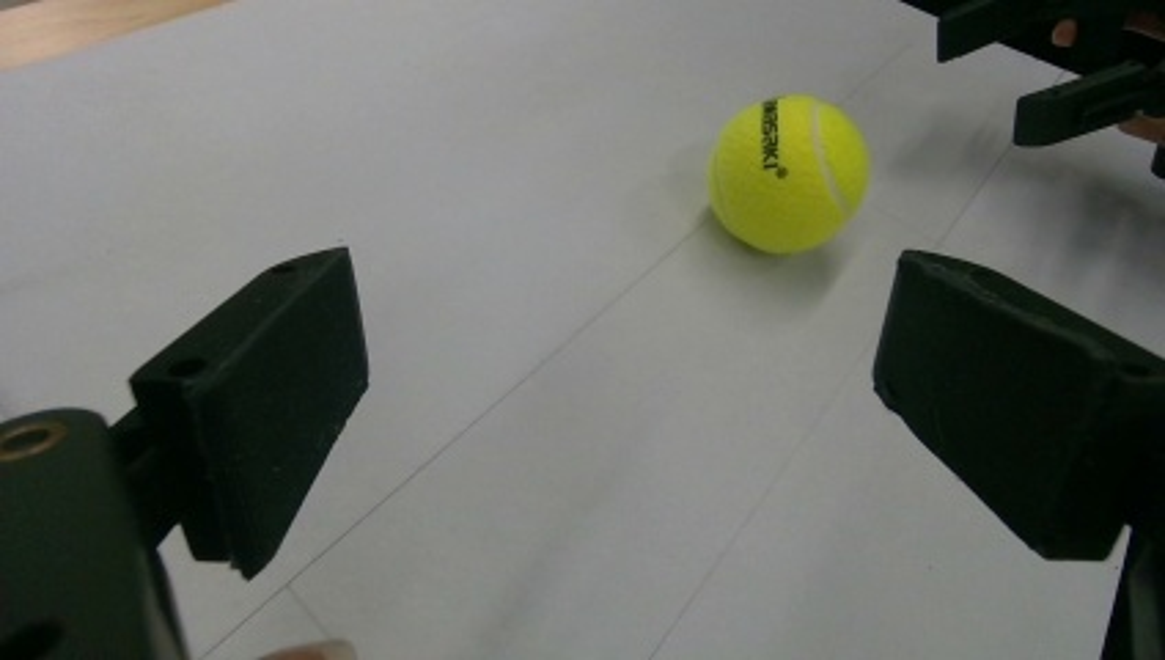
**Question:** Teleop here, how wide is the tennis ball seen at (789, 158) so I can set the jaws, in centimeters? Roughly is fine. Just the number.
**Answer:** 6

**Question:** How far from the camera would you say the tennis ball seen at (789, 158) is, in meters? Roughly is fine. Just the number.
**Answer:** 0.23

